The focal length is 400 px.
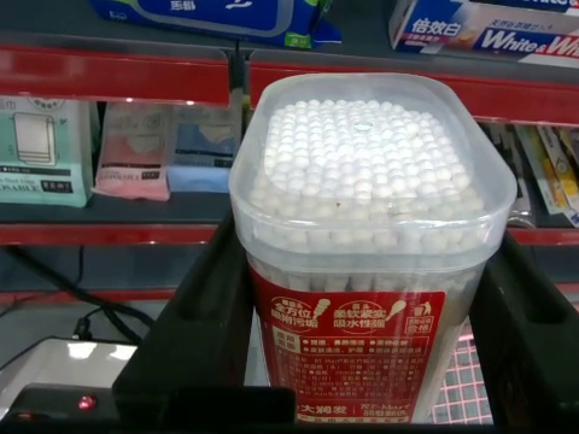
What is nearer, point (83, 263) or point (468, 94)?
point (468, 94)

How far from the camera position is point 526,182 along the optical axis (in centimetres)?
75.8

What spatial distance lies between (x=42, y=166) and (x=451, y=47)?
627 mm

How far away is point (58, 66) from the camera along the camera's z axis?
0.311 meters

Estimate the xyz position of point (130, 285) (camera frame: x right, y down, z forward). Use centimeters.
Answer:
(-42.0, 18.2, 108.5)

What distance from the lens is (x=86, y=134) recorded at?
672 millimetres

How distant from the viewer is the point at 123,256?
109.7 cm

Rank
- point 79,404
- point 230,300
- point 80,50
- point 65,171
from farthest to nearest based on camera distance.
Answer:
point 79,404
point 65,171
point 80,50
point 230,300

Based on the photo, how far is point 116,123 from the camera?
71.6 cm

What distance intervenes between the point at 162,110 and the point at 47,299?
67.8 cm

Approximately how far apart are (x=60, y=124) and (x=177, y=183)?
0.633ft

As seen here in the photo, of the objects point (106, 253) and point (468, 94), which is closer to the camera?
point (468, 94)

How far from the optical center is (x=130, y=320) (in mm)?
1101

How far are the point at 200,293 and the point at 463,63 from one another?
332 millimetres

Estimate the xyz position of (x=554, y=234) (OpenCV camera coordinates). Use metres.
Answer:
(0.533, 0.036, 0.760)

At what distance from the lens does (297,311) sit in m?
0.095

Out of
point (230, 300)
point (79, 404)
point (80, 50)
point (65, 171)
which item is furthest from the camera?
point (79, 404)

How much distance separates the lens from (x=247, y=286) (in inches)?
3.98

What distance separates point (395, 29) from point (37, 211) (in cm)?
63.4

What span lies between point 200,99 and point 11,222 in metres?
0.520

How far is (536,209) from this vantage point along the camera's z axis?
749mm

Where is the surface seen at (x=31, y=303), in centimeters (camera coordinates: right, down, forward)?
(-67.9, 22.9, 110.2)
